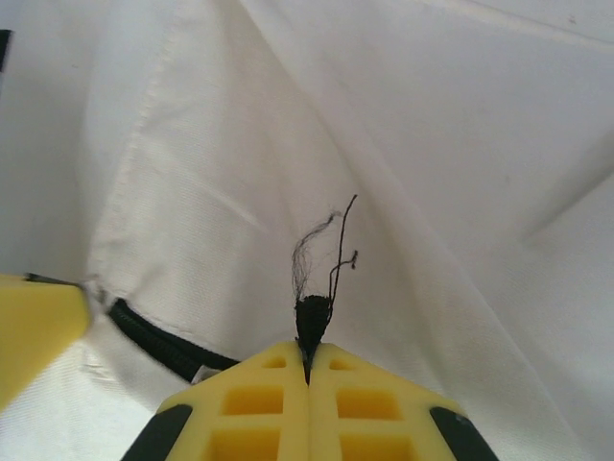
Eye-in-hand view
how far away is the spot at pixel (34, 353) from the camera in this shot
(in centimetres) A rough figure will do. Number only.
10
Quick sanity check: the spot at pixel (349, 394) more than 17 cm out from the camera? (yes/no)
No.
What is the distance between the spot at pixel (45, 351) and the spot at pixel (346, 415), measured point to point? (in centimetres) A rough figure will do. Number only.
9
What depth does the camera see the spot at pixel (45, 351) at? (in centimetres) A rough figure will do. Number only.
11
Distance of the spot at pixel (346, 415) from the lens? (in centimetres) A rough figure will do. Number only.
7
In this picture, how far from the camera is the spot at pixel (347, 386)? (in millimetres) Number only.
71
